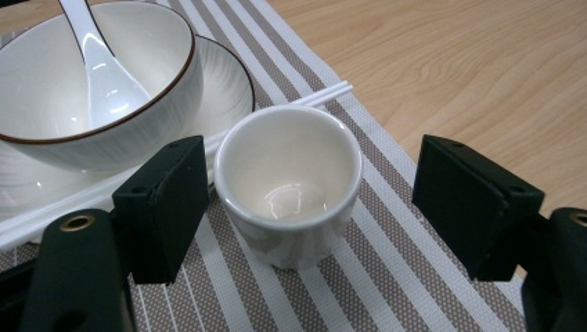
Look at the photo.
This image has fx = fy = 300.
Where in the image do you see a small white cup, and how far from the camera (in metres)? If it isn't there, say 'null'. (287, 184), 0.18 meters
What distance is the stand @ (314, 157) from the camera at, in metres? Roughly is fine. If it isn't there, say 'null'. null
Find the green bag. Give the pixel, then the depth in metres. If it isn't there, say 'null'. null
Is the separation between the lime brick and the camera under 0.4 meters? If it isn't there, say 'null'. null
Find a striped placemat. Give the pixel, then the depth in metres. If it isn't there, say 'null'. (388, 277), 0.17 meters
